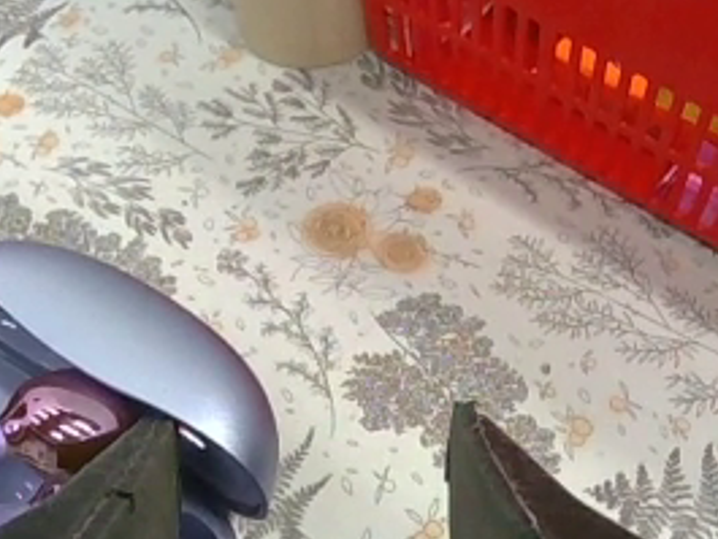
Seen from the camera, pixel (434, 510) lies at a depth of 52.9 cm.
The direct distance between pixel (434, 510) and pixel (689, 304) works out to 18.8 cm.
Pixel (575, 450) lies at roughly 54.6 cm from the camera.
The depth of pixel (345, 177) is 64.4 cm.
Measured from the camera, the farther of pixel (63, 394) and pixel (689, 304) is pixel (689, 304).
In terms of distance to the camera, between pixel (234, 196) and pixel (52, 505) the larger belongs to pixel (234, 196).
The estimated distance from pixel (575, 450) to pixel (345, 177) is 21.4 cm.
